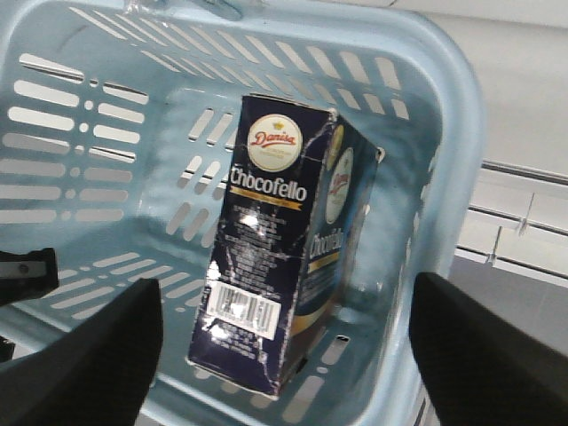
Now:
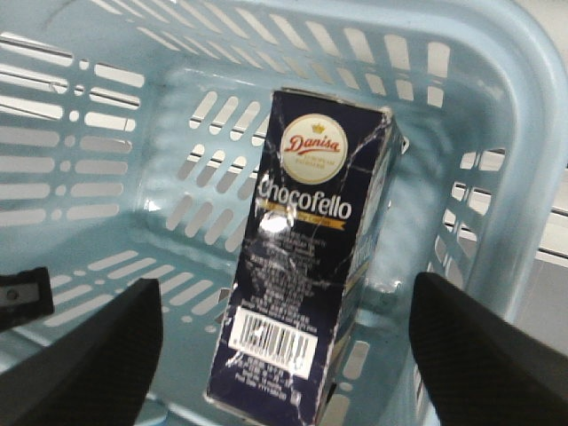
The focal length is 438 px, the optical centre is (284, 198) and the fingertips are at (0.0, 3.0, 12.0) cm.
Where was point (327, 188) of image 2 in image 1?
[286, 175]
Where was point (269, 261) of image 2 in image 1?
[240, 239]
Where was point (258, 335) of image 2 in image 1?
[231, 304]
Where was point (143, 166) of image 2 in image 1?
[146, 176]
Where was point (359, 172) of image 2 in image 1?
[312, 161]
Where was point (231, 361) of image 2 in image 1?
[208, 327]
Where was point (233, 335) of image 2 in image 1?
[210, 305]
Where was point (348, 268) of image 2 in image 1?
[304, 242]
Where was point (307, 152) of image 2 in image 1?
[269, 145]
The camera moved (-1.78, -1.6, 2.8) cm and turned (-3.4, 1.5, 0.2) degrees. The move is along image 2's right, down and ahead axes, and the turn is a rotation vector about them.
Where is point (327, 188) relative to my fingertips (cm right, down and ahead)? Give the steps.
Same point in image 1: (286, 175)
Lens distortion: small
With the camera's turn undone = (286, 175) rotated by (3.4, -1.5, -0.2) degrees = (274, 149)
Disparity in x = 274 - 327 = -53 px
Pixels from centre = 274 - 284 = -10 px
Depth = (focal length · move right - pixels from centre · move ahead) / disparity = (438 · (-1.78) - (-10) · 2.8) / (-53) = (-779.64 - (-28)) / (-53) = -751.64 / (-53) = 14.2 cm
Right of the camera = (x - centre x) · depth / focal length = (327 - 284) · 14.2 / 438 = 1.4 cm
Down from the camera = (y - centre y) · depth / focal length = (188 - 198) · 14.2 / 438 = -0.3 cm
From the fingertips = (right, down, depth) - fingertips = (1.4, -0.3, 14.2) - (0.0, 3.0, 12.0) = (1.4, -3.3, 2.2) cm
Between the fingers? no
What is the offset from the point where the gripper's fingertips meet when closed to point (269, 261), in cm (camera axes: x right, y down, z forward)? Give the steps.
Same point in image 1: (240, 239)
Lens distortion: small
With the camera's turn undone = (240, 239) rotated by (3.4, -1.5, -0.2) degrees = (229, 213)
Disparity in y = 213 - 261 = -48 px
Pixels from centre = 213 - 198 = 15 px
Depth = (focal length · move down - pixels from centre · move ahead) / disparity = (438 · (-1.6) - 15 · 2.8) / (-48) = (-700.8 - 42) / (-48) = -742.8 / (-48) = 15.5 cm
Right of the camera = (x - centre x) · depth / focal length = (269 - 284) · 15.5 / 438 = -0.5 cm
Down from the camera = (y - centre y) · depth / focal length = (261 - 198) · 15.5 / 438 = 2.2 cm
From the fingertips = (right, down, depth) - fingertips = (-0.5, 2.2, 15.5) - (0.0, 3.0, 12.0) = (-0.5, -0.8, 3.5) cm
Between the fingers? no
